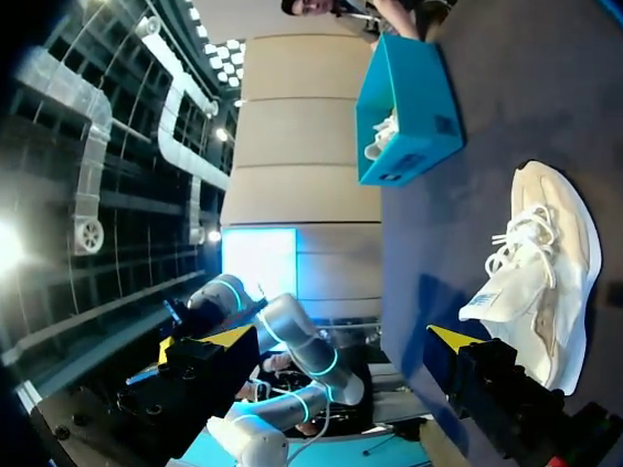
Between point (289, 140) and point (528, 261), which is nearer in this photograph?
point (528, 261)

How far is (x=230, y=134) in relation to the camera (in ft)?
20.715

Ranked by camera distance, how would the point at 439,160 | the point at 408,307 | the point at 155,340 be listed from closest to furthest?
the point at 439,160 < the point at 408,307 < the point at 155,340

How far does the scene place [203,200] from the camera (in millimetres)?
6656

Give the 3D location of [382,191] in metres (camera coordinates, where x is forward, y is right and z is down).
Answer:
(0.907, 0.287, -0.174)

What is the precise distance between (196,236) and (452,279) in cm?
713.9

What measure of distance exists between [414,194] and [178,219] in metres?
6.768

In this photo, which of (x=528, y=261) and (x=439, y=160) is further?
(x=439, y=160)

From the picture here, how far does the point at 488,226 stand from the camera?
302 mm

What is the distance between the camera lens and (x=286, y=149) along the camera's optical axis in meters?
2.237

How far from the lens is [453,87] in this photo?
351mm

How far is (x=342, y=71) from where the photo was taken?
2095mm

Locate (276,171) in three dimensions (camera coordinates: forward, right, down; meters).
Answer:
(2.211, -0.349, -0.604)

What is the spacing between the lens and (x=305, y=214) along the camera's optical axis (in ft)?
6.707

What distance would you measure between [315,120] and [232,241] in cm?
145.2

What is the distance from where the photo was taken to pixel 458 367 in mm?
62

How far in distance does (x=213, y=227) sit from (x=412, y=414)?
6972 millimetres

